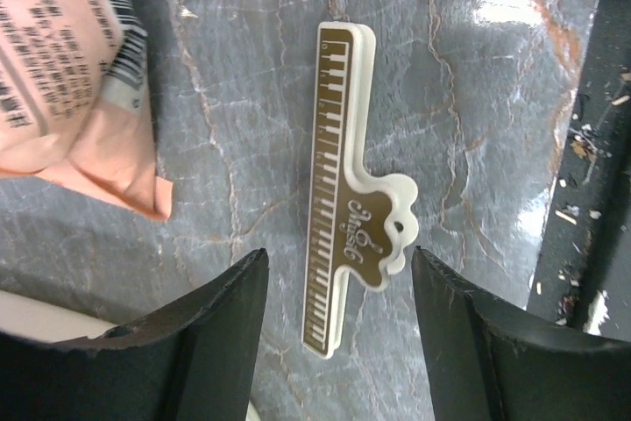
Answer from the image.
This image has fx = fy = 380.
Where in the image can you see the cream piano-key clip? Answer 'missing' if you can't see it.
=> (x=343, y=167)
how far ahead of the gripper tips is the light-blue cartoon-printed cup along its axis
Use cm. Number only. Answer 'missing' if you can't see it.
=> missing
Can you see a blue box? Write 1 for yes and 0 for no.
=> 0
